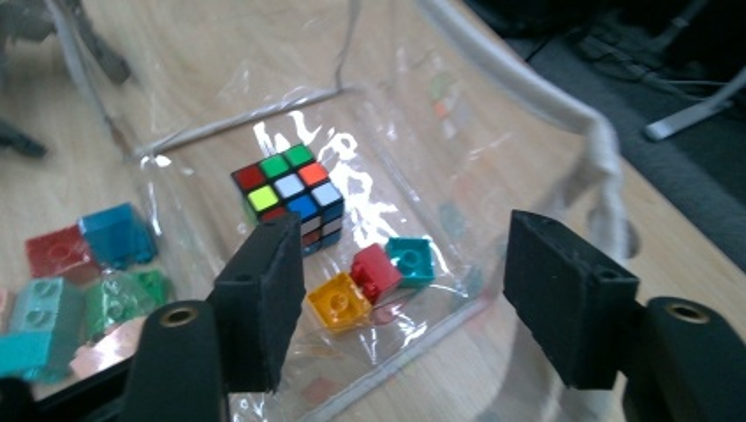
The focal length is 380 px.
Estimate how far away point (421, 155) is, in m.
0.36
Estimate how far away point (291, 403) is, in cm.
23.8
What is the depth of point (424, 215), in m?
0.32
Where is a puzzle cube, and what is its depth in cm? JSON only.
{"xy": [285, 185], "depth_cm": 24.8}
